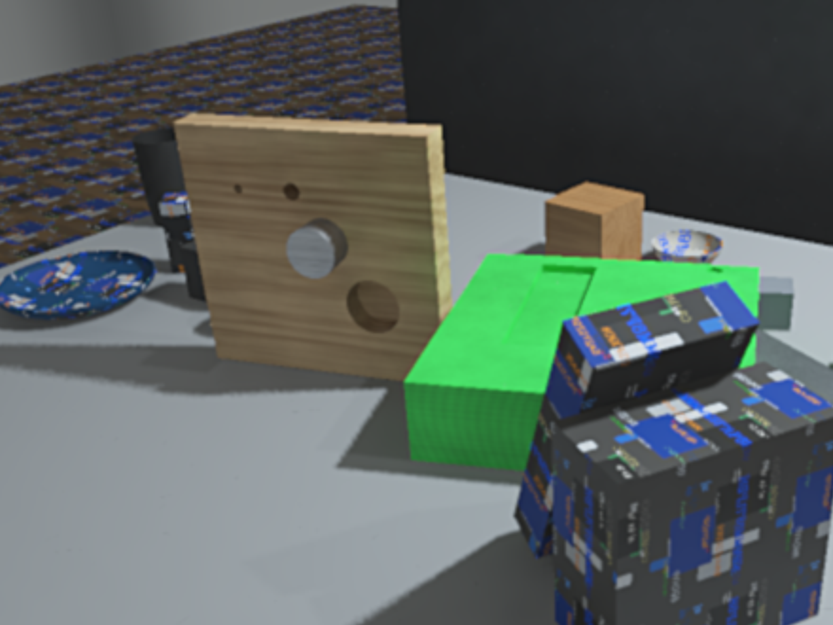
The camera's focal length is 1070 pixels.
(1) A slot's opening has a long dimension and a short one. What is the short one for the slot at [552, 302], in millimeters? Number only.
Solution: 42
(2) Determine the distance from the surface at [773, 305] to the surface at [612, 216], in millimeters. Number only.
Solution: 164
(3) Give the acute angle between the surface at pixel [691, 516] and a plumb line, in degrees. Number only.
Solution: 0
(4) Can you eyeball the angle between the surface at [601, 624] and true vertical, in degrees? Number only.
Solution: 0
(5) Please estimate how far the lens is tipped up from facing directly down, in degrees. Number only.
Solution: 66
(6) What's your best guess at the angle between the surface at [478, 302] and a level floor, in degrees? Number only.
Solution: 0
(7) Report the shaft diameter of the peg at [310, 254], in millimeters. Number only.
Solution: 35
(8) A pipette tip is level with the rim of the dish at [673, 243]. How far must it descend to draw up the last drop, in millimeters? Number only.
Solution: 14
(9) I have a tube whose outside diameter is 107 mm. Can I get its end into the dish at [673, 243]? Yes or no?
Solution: No.
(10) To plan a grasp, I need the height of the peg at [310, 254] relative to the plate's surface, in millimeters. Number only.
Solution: 22
